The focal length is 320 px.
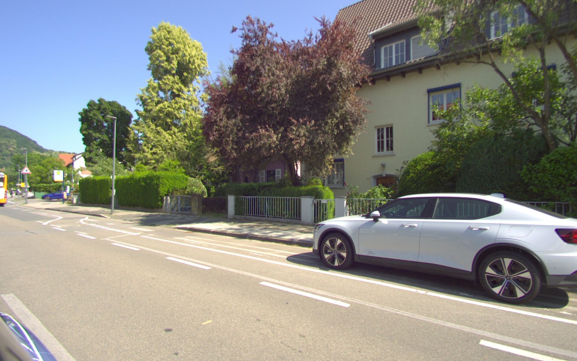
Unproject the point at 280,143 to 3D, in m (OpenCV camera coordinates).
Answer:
(-0.34, -1.45, 12.90)

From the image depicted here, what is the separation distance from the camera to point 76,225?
1425cm

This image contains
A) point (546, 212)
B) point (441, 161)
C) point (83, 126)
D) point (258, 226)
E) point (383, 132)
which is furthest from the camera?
point (83, 126)

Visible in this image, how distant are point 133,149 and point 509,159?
32.8 m

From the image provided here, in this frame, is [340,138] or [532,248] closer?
[532,248]

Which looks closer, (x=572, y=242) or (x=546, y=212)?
(x=572, y=242)

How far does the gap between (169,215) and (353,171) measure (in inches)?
443

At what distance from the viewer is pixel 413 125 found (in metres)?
15.9

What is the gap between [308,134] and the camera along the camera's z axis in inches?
486

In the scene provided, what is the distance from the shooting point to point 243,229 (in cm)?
1197

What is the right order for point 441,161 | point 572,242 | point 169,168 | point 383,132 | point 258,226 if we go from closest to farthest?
point 572,242 → point 441,161 → point 258,226 → point 383,132 → point 169,168

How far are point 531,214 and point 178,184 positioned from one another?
61.8 ft

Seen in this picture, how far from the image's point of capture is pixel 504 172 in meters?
8.71

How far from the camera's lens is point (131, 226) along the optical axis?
14.1 metres

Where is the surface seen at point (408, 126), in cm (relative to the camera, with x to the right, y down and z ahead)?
(603, -262, 1601)

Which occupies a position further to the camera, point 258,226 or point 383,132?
point 383,132

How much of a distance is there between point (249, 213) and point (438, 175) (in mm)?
8176

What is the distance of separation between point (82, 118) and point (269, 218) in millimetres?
36765

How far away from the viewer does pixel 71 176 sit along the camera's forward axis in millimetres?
59037

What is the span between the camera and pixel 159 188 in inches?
762

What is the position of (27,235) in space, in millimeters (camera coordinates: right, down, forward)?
(-9236, 1879, 10870)

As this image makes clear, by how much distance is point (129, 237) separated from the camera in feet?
33.8

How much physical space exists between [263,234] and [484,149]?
23.3 feet
